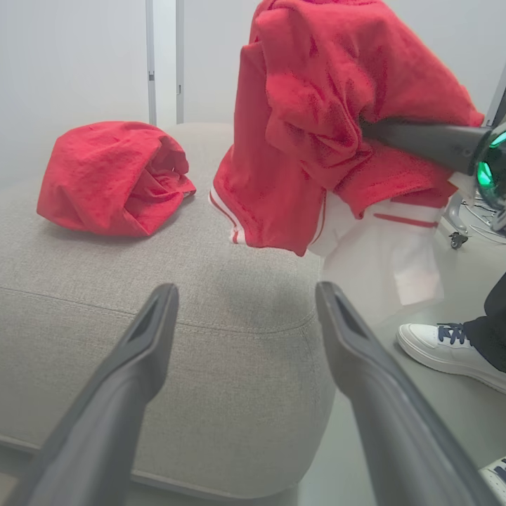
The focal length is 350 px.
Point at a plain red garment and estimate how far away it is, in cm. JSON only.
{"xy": [117, 185], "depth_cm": 35.8}
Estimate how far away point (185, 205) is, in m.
0.47
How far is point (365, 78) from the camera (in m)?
0.17
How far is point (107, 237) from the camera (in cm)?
38.8
